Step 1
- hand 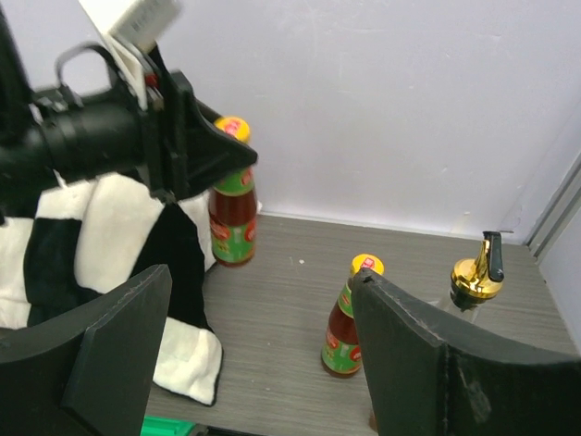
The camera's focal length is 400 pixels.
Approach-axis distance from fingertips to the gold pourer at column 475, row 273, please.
The gold pourer at column 475, row 273: 0.081m.
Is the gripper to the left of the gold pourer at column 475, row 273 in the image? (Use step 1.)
yes
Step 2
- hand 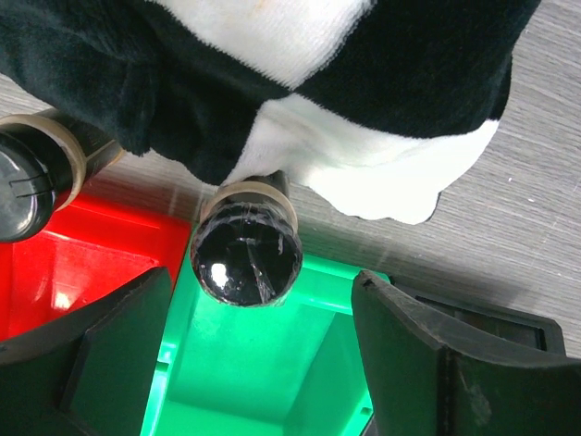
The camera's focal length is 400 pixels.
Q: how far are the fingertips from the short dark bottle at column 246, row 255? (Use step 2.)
Looks like 0.011m.
